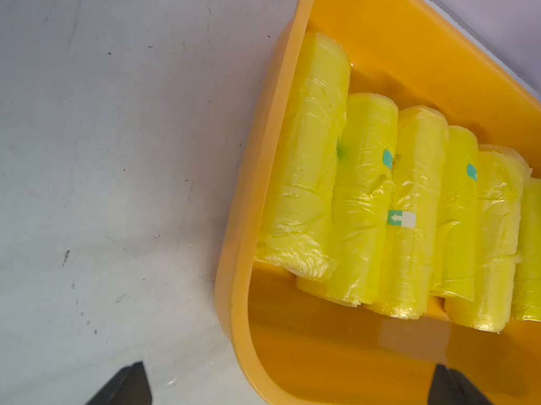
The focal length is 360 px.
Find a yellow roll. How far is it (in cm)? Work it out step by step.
Pixel: (362, 190)
Endpoints: (333, 300), (389, 100)
Apparent size = √((389 - 333)² + (300 - 100)²) = 208 px
Actual size ≈ 12.9 cm
Distance = focal length · actual size / apparent size = 360 · 12.9 / 208 = 22.3 cm
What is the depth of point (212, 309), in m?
0.213
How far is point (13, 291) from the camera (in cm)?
16.6
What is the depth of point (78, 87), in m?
0.191
